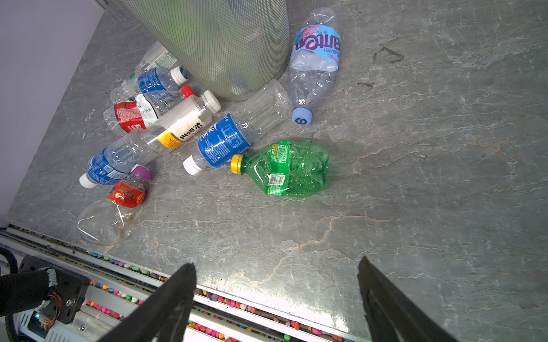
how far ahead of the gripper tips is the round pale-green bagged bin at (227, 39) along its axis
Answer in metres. about 0.25 m
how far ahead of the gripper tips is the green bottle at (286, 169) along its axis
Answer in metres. about 0.20 m
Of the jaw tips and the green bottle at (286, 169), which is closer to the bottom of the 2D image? the jaw tips
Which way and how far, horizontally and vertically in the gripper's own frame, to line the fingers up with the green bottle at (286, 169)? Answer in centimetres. right: 2 cm / down: 5 cm
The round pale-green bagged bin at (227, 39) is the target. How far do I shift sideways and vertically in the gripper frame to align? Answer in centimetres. left: 7 cm / up: 11 cm
